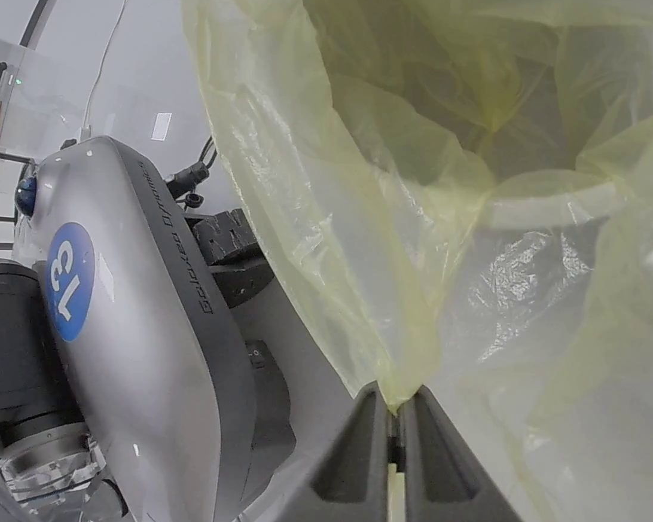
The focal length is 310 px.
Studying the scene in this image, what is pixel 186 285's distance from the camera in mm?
240

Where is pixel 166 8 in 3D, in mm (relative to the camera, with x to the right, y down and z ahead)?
(-442, -612, 609)

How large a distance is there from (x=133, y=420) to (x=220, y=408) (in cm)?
7.5

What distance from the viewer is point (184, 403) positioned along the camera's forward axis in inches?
8.42

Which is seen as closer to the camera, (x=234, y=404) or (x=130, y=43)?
(x=234, y=404)

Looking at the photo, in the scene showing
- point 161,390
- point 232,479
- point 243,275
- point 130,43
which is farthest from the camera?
point 130,43

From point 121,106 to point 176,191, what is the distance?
53.3 cm

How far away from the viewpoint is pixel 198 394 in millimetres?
214

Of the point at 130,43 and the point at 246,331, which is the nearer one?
the point at 246,331

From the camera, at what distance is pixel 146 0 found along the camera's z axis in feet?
2.200

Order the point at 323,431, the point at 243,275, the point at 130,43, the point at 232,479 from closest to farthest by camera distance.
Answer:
1. the point at 232,479
2. the point at 243,275
3. the point at 323,431
4. the point at 130,43

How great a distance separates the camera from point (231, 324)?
0.858ft

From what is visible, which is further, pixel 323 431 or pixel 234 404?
pixel 323 431

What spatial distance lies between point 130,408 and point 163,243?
0.132m

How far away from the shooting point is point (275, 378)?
1.224 feet

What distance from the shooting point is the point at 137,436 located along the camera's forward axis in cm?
21.5

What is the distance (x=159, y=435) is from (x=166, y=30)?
0.810 metres

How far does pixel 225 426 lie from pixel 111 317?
117mm

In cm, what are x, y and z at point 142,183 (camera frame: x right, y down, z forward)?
(-17.3, -6.6, 26.8)

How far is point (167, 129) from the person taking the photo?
56.7cm

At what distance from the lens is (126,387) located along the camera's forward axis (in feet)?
0.715

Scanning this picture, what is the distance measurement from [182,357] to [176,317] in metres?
0.028

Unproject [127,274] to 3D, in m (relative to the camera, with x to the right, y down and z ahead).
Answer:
(-0.152, 0.013, 0.222)
